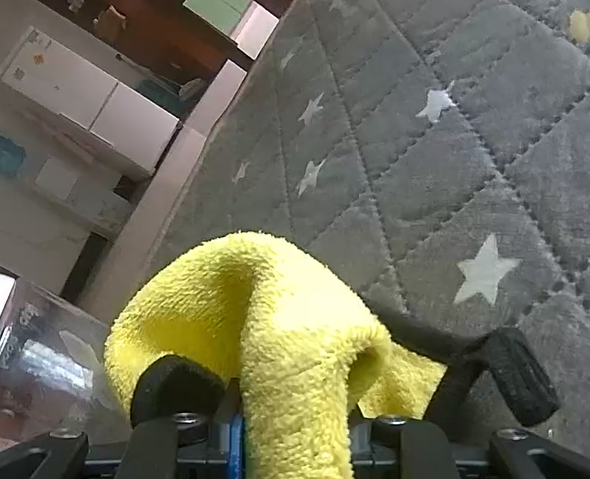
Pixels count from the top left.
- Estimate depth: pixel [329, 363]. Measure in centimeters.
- 10.3 cm.
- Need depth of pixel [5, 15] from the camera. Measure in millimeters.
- It's 3429 mm away.
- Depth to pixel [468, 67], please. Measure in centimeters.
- About 22.6 cm.
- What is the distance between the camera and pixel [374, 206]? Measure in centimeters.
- It's 22.8 cm away.
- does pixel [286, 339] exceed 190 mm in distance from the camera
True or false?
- False
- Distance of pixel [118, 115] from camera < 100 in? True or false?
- False
